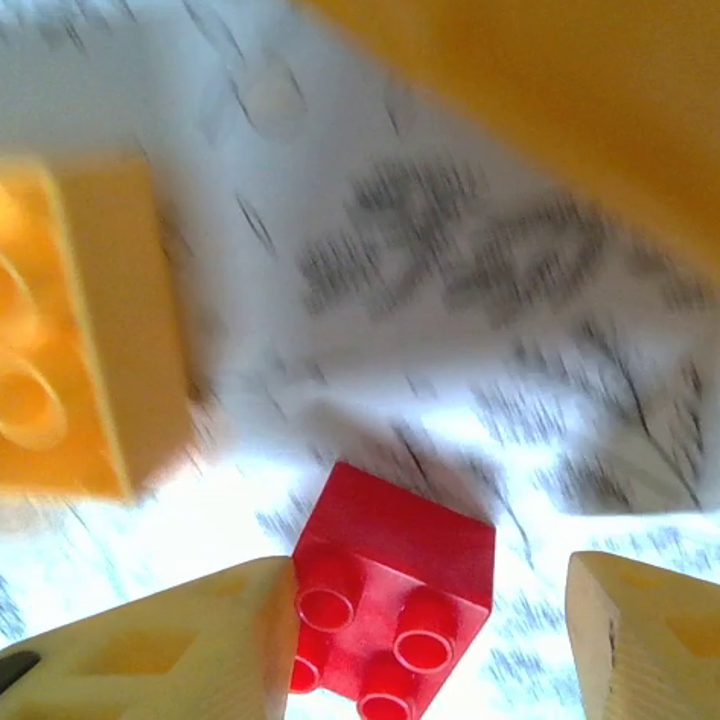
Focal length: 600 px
[request] Relative to the TCP, is the orange lego at <40, 347> off to the right?
[reply] no
[request] Along the gripper's own up/down axis, how far is the red lego at <391, 598> from the gripper's pointing line?
[reply] 3 millimetres down
[request] The red lego at <391, 598>, left or right of the fingertips, and how much?
[reply] 7 millimetres to the left
